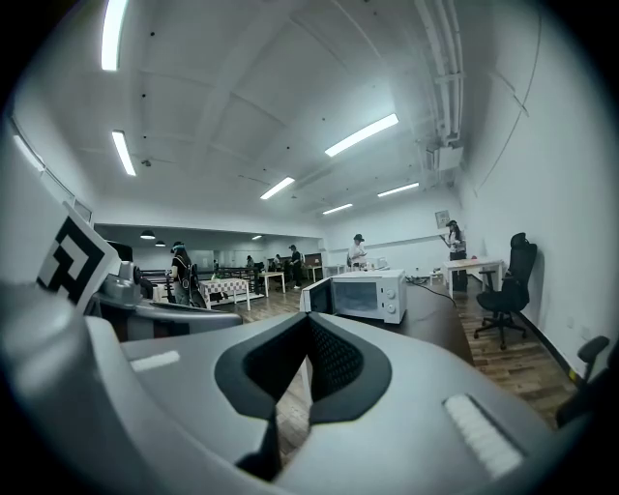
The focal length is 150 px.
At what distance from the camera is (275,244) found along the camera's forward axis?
642.1 cm

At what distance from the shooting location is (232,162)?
3.185m

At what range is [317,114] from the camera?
84.87 inches

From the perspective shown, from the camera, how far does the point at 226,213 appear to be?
4.079 meters

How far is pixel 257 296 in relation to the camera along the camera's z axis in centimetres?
439.2

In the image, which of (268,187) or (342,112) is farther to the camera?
(268,187)

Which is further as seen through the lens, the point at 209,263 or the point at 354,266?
the point at 209,263

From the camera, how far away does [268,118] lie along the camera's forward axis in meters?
2.164

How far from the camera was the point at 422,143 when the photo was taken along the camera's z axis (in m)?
2.151

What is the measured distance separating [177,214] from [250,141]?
2716mm

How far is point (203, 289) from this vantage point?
2.534 meters

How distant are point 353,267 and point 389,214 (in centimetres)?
291.9

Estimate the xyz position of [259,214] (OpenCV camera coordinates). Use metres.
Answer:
(-1.740, -1.028, 4.833)

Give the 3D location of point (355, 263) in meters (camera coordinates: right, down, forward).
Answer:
(1.099, 0.475, 3.452)

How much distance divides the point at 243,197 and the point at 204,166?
155.9 cm

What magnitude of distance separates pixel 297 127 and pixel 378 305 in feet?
10.485

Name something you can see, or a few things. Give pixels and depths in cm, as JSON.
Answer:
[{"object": "microwave", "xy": [367, 294], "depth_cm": 86.1}]

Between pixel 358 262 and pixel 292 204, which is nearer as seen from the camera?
pixel 358 262
